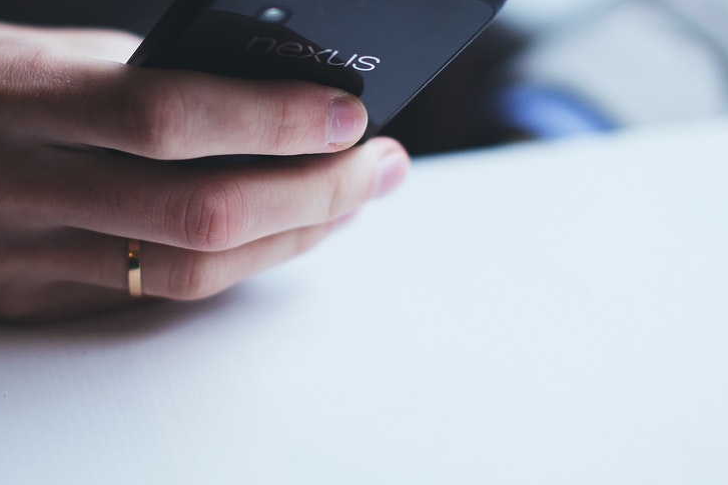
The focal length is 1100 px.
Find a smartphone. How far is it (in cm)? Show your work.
Position in the image: (328, 8)
Opposite edges: (159, 21), (503, 3)
Apparent size = sqrt((503 - 159)**2 + (21 - 3)**2) = 344 px
True size ~ 8.8 cm
Distance from the camera = focal length * true size / apparent size = 1100 * 8.8 / 344 = 28.1 cm
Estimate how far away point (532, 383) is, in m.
0.32
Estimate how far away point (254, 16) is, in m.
0.28
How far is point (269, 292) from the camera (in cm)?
35.5
